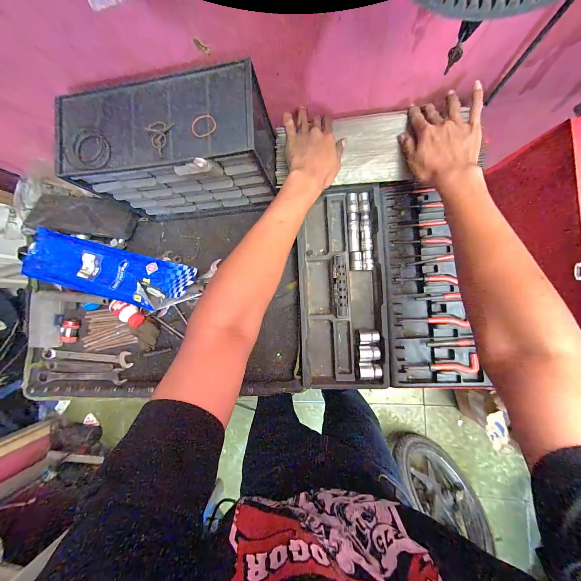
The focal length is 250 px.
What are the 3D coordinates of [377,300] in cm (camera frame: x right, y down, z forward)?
(16.8, 1.9, 47.9)

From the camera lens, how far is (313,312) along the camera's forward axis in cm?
50.9

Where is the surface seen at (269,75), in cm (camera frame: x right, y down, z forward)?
(-3.3, -33.5, 38.8)

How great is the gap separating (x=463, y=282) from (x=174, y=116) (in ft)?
1.41

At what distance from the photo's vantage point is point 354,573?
0.685 feet

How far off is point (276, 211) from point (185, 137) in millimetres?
158

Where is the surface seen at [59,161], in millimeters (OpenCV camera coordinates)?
(-328, -183, 353)

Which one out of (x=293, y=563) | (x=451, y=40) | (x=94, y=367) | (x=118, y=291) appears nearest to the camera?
(x=293, y=563)

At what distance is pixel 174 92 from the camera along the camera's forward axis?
13.24 inches

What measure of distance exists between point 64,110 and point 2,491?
1.64m

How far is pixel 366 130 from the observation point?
441 mm

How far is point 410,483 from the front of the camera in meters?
0.92

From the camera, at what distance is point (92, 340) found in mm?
568

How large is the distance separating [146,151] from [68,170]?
12.4cm

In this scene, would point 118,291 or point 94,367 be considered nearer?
point 118,291

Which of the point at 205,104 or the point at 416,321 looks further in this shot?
the point at 416,321

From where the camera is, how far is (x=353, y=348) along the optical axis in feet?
1.59

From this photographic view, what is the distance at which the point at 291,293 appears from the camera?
52.3cm

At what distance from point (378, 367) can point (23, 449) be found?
6.225ft

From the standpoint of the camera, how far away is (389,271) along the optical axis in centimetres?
46.5

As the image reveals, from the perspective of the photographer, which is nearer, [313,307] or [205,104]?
[205,104]

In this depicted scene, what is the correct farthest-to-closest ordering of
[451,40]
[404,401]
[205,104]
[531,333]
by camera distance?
[404,401]
[451,40]
[205,104]
[531,333]

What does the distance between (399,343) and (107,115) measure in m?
0.59
